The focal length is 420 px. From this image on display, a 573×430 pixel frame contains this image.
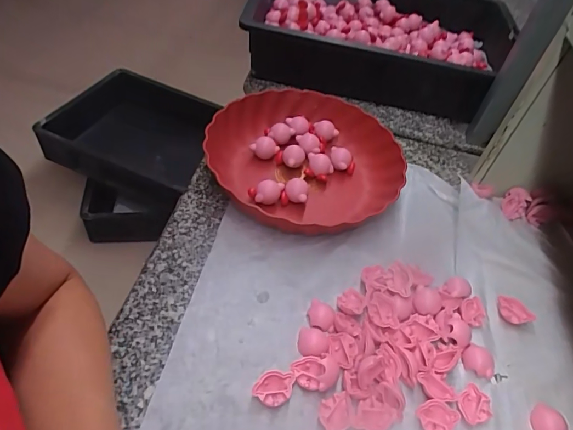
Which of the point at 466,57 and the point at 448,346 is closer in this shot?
the point at 448,346

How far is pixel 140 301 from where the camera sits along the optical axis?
15.97 inches

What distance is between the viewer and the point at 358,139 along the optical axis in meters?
0.595

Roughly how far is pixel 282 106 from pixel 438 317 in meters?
0.359

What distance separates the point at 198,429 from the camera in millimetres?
337

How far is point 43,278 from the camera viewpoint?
304 millimetres

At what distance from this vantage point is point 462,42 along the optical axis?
0.792m

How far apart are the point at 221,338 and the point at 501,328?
280 millimetres

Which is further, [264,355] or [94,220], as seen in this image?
[94,220]

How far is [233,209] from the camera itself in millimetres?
491

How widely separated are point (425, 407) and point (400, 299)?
0.335ft

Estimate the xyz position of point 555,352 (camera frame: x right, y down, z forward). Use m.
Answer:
(0.260, 0.132, 0.397)

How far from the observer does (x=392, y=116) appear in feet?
2.183

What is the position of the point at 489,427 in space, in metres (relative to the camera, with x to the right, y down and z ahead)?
(0.177, 0.185, 0.360)

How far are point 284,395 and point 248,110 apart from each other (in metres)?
0.383

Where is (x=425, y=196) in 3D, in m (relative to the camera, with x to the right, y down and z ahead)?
(0.190, -0.026, 0.563)

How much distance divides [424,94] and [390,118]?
73 millimetres

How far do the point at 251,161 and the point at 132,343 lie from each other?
0.275 metres

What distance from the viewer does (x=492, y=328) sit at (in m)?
0.420

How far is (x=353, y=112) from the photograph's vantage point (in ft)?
1.989

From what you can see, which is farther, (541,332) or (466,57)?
(466,57)

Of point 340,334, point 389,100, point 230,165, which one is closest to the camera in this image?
point 340,334

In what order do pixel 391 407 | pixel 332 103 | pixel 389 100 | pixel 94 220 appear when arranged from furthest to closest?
1. pixel 94 220
2. pixel 389 100
3. pixel 332 103
4. pixel 391 407
